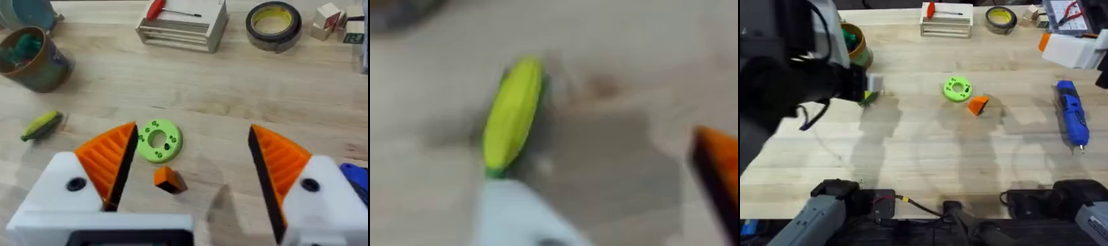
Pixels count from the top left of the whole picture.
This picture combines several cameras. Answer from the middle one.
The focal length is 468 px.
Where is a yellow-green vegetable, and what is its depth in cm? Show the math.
Position in the image: (512, 113)
Opposite edges: (491, 108), (532, 123)
Span in pixels = sqrt((532 - 491)^2 + (123 - 108)^2) = 44 px
Real span: about 3.2 cm
Depth = focal length * real span / span in pixels = 468 * 3.2 / 44 = 34.0 cm
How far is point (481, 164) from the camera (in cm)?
36.0
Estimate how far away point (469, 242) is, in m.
0.357
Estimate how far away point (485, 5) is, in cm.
36.4
